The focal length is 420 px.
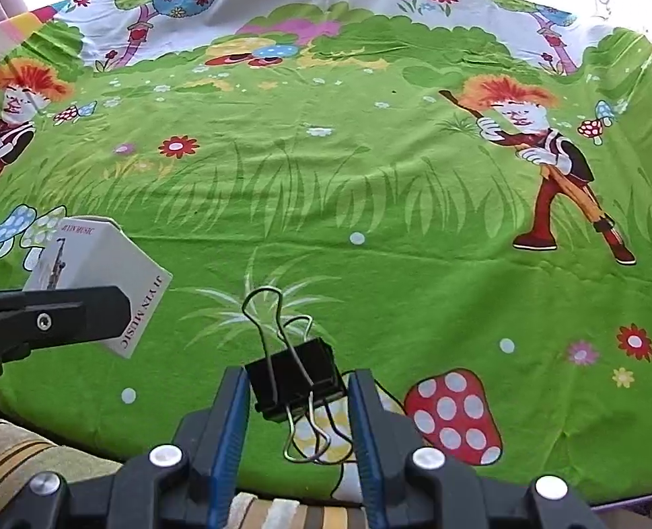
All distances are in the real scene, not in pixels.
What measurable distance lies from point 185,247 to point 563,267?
270 millimetres

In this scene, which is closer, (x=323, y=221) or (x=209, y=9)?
(x=323, y=221)

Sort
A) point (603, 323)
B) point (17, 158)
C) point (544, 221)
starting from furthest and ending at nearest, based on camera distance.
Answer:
point (17, 158) > point (544, 221) > point (603, 323)

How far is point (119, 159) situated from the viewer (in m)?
0.34

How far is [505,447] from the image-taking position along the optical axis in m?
0.20

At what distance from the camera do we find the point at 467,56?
1.435ft

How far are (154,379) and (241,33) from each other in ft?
1.56

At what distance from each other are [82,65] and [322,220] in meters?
0.46

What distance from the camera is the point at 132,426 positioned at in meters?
0.21

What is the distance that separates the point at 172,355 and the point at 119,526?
18.8 cm

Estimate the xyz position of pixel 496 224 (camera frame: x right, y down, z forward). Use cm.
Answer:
(12.6, -3.0, 28.7)

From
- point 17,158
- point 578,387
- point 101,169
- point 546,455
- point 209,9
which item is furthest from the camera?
point 209,9

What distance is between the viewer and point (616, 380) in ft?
0.70

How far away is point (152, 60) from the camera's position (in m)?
0.47

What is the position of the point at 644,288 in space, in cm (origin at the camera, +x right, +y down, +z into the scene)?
(24.7, 1.7, 25.0)

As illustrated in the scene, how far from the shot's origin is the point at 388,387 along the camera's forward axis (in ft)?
0.72

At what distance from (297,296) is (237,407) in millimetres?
156

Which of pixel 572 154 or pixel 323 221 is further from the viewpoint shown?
pixel 572 154

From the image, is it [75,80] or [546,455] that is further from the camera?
[75,80]

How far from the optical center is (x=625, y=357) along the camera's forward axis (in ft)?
0.72

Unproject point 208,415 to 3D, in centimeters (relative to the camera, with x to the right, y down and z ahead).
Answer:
(-2.8, 3.6, 9.2)

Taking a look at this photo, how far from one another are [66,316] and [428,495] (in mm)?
108

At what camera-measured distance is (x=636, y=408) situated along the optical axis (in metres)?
0.20
